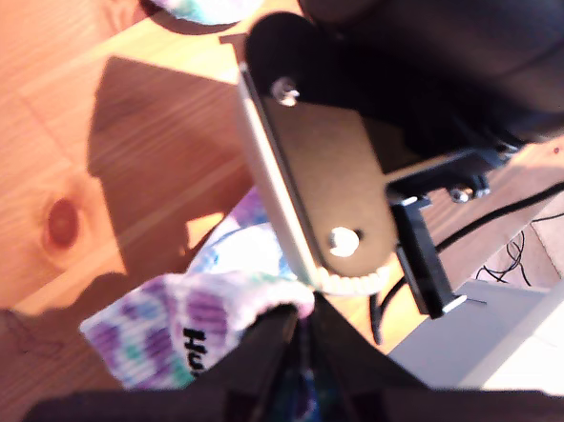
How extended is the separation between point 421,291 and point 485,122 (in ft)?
0.29

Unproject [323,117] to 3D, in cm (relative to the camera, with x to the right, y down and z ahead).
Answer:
(1.2, -2.6, 12.2)

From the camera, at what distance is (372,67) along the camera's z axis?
0.13 m

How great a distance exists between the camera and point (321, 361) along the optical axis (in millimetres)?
103

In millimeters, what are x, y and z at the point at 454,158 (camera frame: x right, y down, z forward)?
(57, -18, 143)

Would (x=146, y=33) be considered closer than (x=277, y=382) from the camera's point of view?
No

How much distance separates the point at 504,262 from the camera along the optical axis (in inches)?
57.20

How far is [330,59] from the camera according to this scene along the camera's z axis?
12.5cm

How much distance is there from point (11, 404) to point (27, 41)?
0.649ft

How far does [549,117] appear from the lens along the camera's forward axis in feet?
0.41

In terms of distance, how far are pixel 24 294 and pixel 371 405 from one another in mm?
237

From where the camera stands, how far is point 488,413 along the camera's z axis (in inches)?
2.07

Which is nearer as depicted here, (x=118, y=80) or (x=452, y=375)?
(x=118, y=80)

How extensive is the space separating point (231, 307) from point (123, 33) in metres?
0.20

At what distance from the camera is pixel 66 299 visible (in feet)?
0.81

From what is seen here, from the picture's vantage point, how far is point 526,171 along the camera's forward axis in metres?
0.36

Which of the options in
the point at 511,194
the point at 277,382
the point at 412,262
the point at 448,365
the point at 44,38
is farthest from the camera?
the point at 448,365

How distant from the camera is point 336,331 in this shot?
0.10m

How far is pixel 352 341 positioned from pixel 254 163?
5.8cm

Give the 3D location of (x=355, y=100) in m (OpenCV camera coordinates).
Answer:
(0.021, -0.032, 0.125)

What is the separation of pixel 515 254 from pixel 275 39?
158.2 centimetres

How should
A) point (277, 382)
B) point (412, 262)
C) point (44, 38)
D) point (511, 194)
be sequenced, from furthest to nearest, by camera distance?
point (511, 194), point (44, 38), point (412, 262), point (277, 382)

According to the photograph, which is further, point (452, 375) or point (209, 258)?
point (452, 375)
